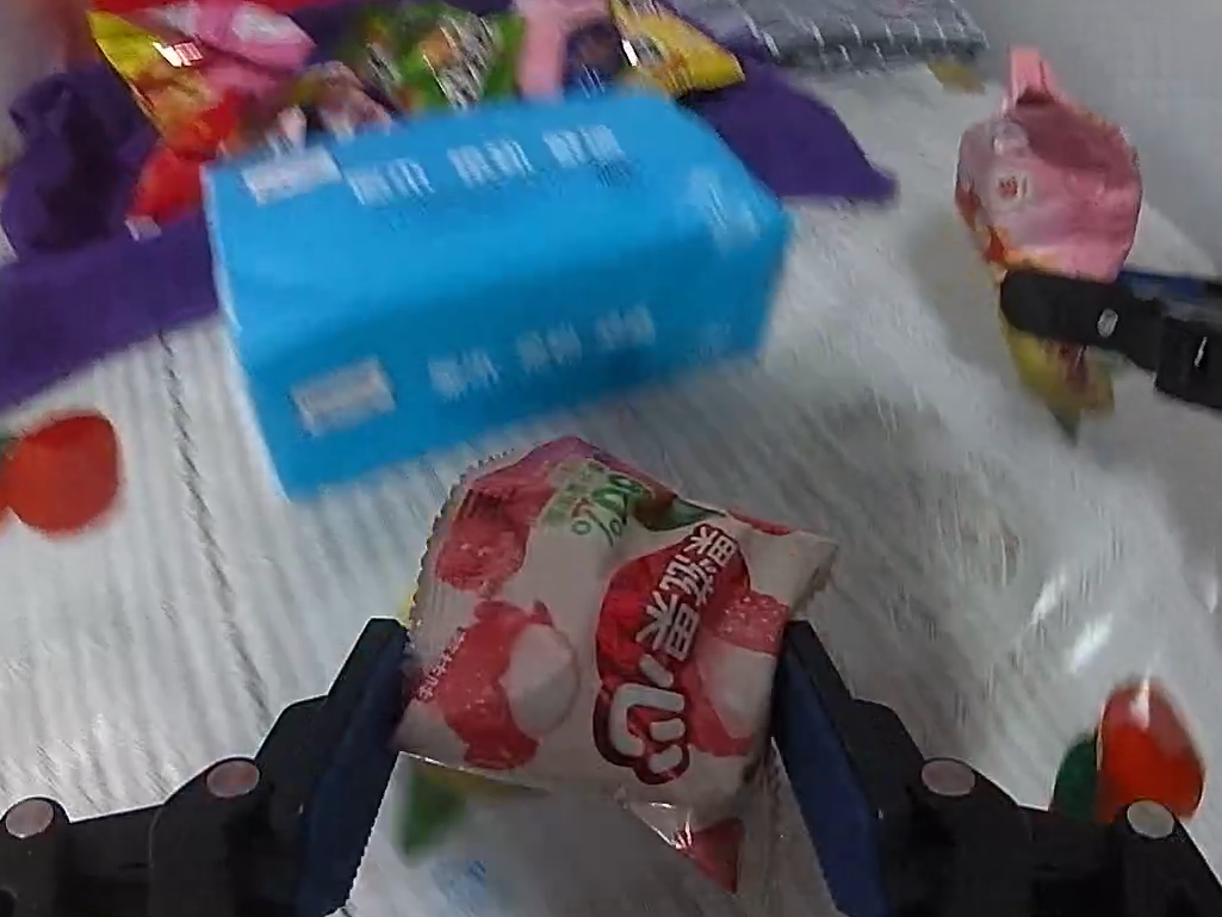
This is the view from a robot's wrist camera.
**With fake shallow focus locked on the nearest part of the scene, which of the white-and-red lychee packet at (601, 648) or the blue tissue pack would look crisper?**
The white-and-red lychee packet

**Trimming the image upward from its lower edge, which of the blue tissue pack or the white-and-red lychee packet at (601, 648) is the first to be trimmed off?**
The white-and-red lychee packet

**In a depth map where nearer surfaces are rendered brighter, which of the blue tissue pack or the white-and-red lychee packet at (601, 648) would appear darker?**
The blue tissue pack

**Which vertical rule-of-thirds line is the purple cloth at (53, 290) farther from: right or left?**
Right

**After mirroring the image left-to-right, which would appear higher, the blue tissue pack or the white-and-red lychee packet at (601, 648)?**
The blue tissue pack

